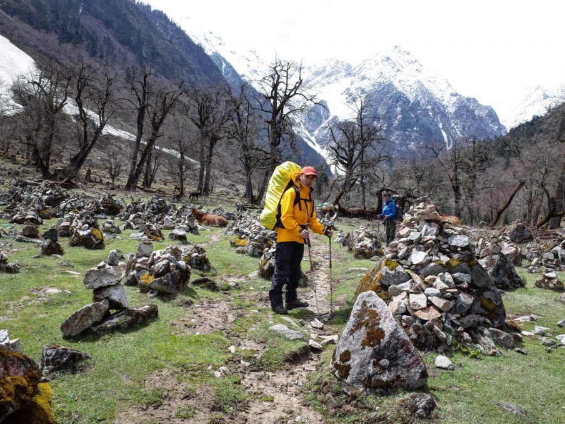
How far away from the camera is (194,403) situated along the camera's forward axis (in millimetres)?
3843

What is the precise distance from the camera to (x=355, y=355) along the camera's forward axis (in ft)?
13.6

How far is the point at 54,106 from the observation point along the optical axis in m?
34.3

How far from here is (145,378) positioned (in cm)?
411

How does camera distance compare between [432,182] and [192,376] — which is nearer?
[192,376]

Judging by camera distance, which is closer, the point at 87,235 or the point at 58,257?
the point at 58,257

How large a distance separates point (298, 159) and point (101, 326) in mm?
35092

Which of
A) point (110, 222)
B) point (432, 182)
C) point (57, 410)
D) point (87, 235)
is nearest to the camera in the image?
point (57, 410)

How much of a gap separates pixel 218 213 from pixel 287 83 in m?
17.0

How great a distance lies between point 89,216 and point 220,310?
30.7 feet

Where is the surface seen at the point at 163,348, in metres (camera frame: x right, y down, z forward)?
(-1.74, 1.99, 4.81)

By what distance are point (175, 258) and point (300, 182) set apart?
139 inches

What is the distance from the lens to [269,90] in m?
36.0

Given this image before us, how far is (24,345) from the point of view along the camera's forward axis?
4.47 metres

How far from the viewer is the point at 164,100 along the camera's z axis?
32.9 meters

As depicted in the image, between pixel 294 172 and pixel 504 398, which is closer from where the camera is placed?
pixel 504 398

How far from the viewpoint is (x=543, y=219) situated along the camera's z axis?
1982 centimetres

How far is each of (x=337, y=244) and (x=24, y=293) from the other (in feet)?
41.5

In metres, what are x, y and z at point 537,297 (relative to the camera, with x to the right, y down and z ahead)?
(6.39, 2.13, 7.95)

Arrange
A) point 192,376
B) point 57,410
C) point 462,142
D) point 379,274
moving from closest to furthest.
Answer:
point 57,410 < point 192,376 < point 379,274 < point 462,142

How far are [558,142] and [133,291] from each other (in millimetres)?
28242

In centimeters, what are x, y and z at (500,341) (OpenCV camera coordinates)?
(353, 210, 516)

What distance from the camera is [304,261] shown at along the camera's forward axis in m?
12.1
